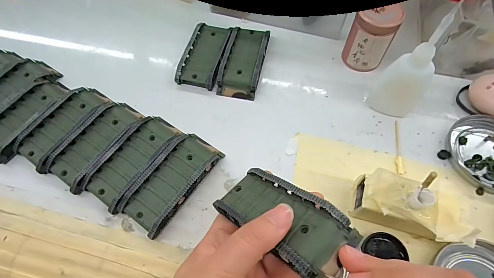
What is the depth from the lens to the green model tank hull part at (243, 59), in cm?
33.1
